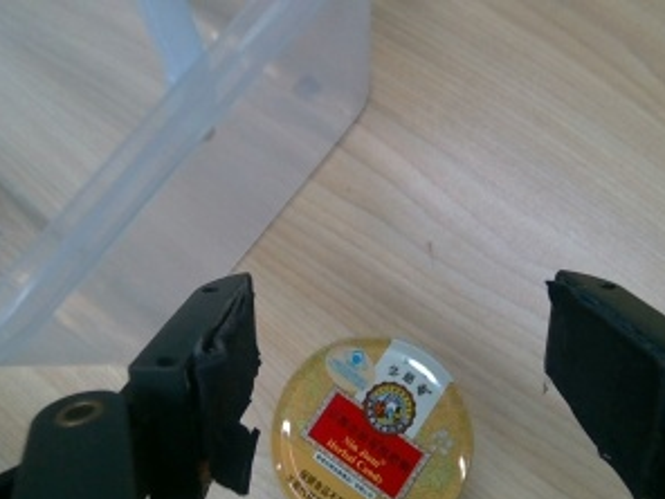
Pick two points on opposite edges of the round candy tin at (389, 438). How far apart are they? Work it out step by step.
True size: about 6.7 cm
Edges: (272, 438), (470, 438)
Size in pixels = 470 - 272 = 198 px
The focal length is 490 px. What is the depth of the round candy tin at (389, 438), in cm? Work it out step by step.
Depth = focal length * true size / size in pixels = 490 * 6.7 / 198 = 16.6 cm
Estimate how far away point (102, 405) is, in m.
0.06
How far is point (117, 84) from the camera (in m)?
0.23
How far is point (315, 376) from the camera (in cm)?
17.2
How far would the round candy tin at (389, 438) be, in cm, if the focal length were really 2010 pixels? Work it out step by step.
Depth = focal length * true size / size in pixels = 2010 * 6.7 / 198 = 68.0 cm
